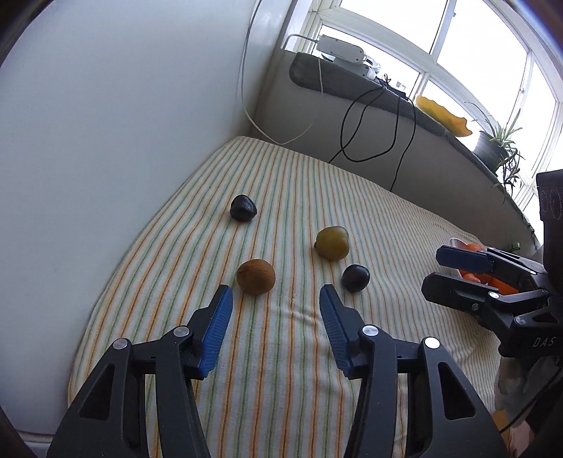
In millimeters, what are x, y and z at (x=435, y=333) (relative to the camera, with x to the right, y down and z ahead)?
(165, 104, 162)

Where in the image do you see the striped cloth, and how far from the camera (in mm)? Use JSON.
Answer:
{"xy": [281, 369], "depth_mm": 114}

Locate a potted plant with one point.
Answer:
[493,148]

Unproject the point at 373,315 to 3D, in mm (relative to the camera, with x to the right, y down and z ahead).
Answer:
(84, 71, 164)

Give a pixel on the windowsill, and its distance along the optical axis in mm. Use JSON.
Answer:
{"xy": [352, 81], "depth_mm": 374}

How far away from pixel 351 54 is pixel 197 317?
1.850 feet

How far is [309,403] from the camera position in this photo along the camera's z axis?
0.333 ft

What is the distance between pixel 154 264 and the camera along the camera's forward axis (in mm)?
142

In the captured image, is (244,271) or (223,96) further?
(223,96)

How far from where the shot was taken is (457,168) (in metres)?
0.44

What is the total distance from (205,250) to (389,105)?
492 millimetres

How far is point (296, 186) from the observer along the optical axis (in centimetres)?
27.9

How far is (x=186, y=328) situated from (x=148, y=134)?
13.2 centimetres

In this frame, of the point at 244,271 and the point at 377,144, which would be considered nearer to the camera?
the point at 244,271

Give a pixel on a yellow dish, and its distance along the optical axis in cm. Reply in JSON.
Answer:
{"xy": [443, 115], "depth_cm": 38.3}

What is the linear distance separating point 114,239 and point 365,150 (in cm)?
51.0

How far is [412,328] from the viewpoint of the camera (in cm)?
16.2

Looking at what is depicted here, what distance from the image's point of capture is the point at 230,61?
19.6cm

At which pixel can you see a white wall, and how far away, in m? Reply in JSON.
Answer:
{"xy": [105, 140], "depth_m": 0.083}

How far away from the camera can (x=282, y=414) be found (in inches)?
3.67

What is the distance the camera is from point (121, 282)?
0.12 metres

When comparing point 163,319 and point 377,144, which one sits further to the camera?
point 377,144
